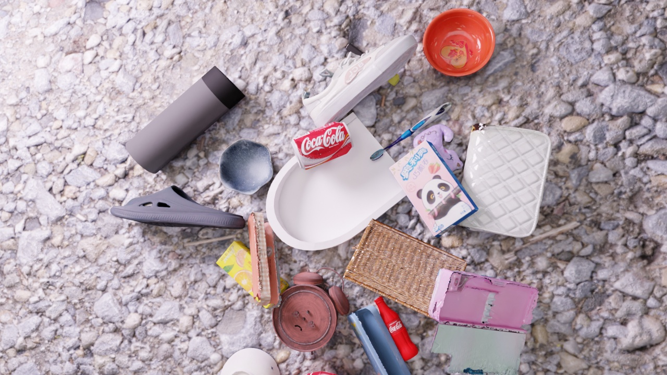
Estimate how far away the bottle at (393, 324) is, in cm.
87.2
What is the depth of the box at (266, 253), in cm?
88.8
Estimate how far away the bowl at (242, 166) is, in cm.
93.6
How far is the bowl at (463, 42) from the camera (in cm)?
89.8
